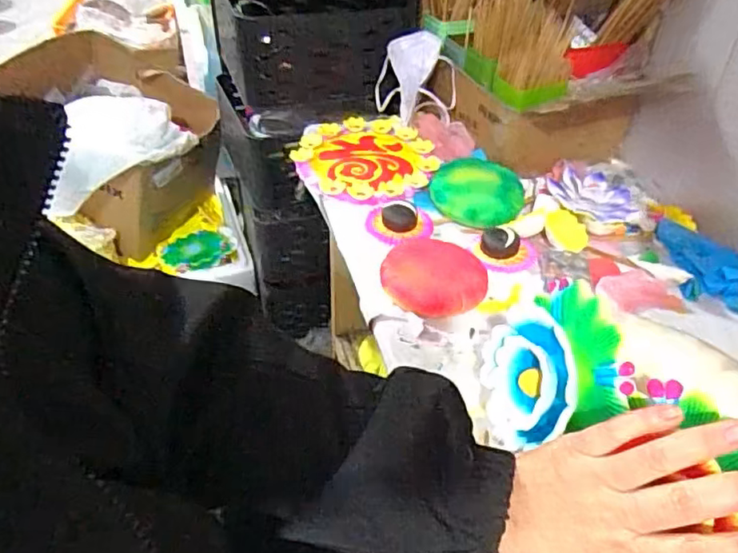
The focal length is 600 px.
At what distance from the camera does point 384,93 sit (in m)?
0.860

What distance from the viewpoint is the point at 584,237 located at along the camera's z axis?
710 mm

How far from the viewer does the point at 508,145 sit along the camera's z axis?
0.799m

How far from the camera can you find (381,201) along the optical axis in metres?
0.738

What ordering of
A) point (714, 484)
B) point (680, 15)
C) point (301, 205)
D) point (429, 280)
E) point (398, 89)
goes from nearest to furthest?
point (714, 484) < point (429, 280) < point (680, 15) < point (398, 89) < point (301, 205)

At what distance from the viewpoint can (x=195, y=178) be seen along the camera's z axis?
123.0 cm

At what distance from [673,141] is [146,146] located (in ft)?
2.734

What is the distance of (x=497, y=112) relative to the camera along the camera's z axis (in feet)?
2.520

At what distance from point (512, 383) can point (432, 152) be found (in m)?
0.496

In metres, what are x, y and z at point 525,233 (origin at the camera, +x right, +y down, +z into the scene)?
(0.186, -0.051, 0.697)

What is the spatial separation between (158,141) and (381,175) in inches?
19.16

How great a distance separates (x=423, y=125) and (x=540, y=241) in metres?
0.276

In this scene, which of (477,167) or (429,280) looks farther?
(477,167)

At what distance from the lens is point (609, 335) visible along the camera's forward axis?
1.153ft

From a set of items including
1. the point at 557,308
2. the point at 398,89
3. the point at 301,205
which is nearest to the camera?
the point at 557,308

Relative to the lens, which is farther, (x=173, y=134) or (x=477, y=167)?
(x=173, y=134)

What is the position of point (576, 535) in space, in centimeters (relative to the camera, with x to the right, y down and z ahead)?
(10.5, 13.2, 29.6)

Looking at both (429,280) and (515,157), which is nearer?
(429,280)

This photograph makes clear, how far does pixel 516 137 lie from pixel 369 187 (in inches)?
8.29

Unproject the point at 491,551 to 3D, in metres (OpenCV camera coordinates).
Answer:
(0.062, 0.138, 0.296)

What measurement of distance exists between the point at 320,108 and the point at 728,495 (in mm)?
818

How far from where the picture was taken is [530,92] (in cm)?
73.3

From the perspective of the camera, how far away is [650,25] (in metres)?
0.733
